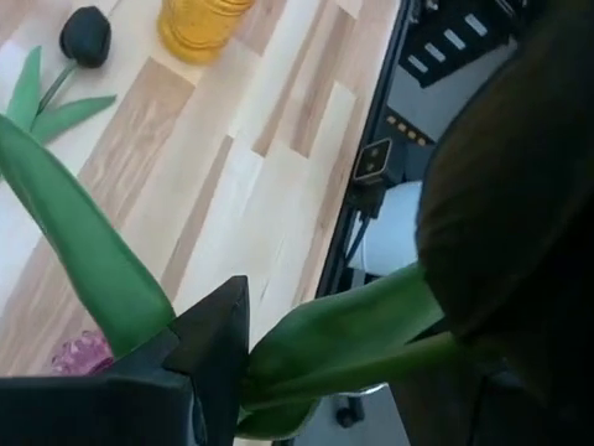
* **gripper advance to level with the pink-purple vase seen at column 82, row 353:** 138 millimeters
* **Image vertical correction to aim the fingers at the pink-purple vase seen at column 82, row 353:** down
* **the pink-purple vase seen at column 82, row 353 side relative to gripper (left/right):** left
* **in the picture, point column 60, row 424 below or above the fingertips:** below
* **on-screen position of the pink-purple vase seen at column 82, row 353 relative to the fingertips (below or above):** below
